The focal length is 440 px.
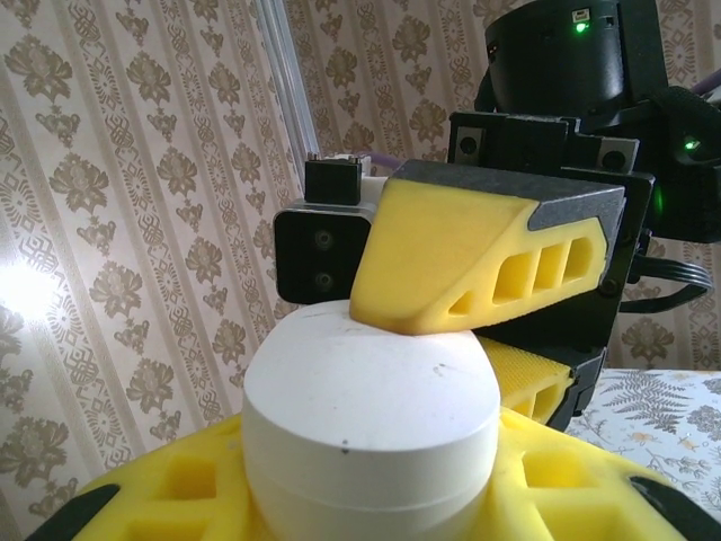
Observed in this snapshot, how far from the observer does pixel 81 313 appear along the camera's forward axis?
0.52 meters

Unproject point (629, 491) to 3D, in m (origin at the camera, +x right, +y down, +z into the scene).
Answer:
(0.036, 0.030, 0.059)

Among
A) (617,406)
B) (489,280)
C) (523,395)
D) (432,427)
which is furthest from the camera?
(617,406)

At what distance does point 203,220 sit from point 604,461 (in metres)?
0.69

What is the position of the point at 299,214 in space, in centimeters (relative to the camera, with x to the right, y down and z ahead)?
(-2.6, -2.2, 17.2)

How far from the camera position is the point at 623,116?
189 mm

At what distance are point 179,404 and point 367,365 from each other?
62.9cm

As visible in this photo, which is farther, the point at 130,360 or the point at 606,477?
the point at 130,360

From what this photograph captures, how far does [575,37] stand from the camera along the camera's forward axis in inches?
6.96

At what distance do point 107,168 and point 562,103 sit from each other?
565 mm

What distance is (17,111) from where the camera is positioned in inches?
19.12

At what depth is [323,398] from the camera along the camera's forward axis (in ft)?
0.20

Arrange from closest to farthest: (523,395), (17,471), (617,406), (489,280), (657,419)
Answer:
(489,280) < (523,395) < (17,471) < (657,419) < (617,406)

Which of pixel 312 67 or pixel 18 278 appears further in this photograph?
pixel 312 67

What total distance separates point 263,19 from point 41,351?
2.227 feet

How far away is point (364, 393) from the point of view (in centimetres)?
6.2

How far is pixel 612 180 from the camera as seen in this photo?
12.5cm

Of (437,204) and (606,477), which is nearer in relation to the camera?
(606,477)

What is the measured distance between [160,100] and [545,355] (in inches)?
26.50

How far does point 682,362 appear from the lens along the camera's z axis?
0.65 meters

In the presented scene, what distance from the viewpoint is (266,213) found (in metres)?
0.79

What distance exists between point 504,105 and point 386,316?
0.16 metres

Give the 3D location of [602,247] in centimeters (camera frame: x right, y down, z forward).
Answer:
(5.7, -0.6, 10.5)
